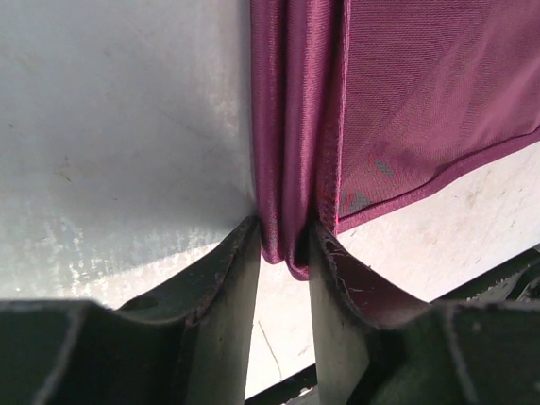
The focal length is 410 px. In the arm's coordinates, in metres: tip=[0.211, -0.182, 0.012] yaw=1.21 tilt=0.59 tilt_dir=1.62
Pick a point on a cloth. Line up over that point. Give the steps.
Cloth: at (436, 58)
Going straight down, the gripper lands at: (274, 225)
Offset right in the image ≈ 0.072 m
Offset up in the image ≈ 0.049 m
Image right, in the arm's axes = (cos(yaw), sin(yaw)) = (cos(1.21), sin(1.21)) = (0.353, 0.936)
Image up, in the arm's axes = (-sin(yaw), cos(yaw)) = (-0.936, 0.353)
Move = offset right × image right + offset up × image up = 0.072 × (0.353, 0.936) + 0.049 × (-0.936, 0.353) = (-0.020, 0.085) m
Target = tip + move = (0.211, -0.182) + (-0.020, 0.085) = (0.191, -0.097) m
Length of the move = √((-0.020)² + 0.085²) = 0.087 m
Lined up before moving (within 0.02 m)? 0.087 ≥ 0.02, so no
